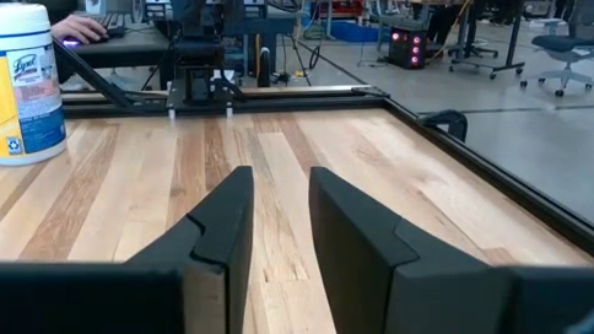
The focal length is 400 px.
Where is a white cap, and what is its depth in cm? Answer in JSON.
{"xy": [12, 19], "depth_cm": 50.0}
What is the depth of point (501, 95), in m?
3.97
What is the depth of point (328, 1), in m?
5.47
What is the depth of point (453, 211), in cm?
44.5
